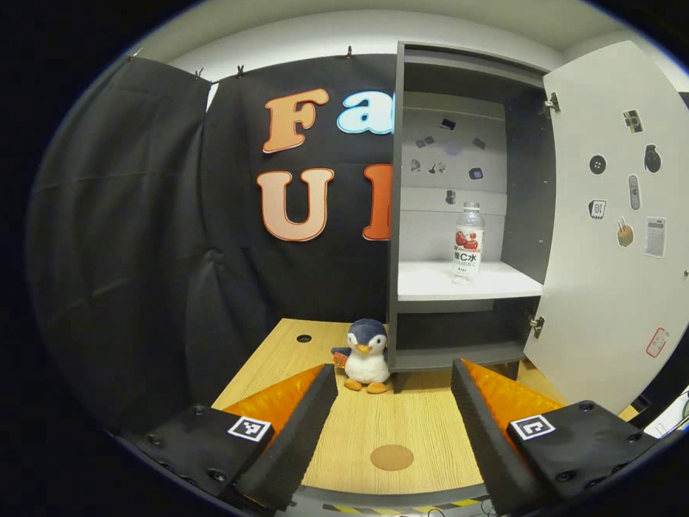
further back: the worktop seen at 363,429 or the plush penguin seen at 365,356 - the plush penguin
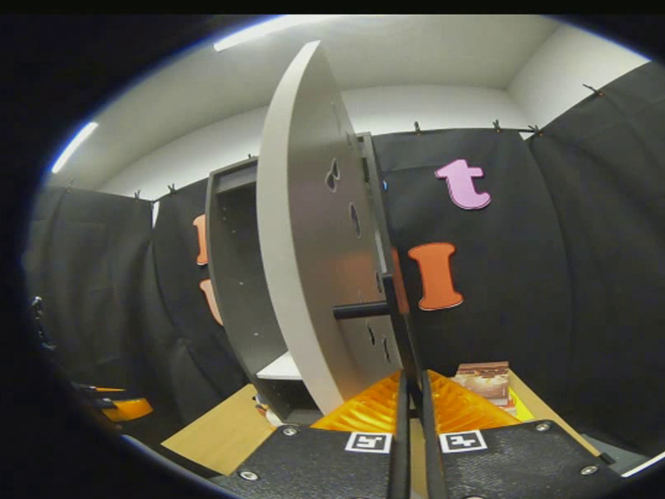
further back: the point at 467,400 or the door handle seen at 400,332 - the door handle seen at 400,332
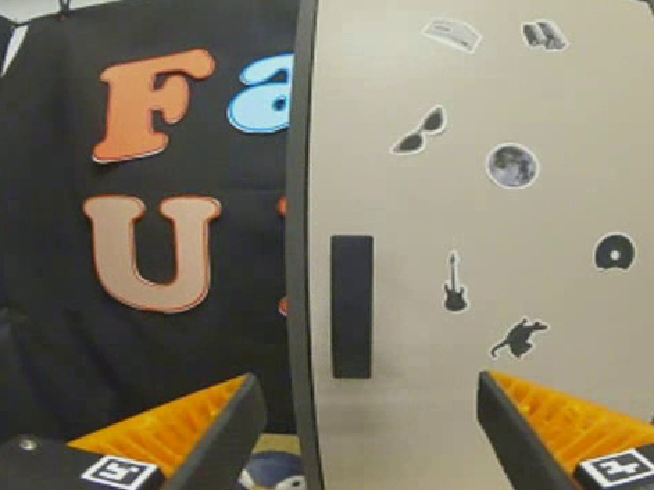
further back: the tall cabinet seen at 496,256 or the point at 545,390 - the tall cabinet seen at 496,256
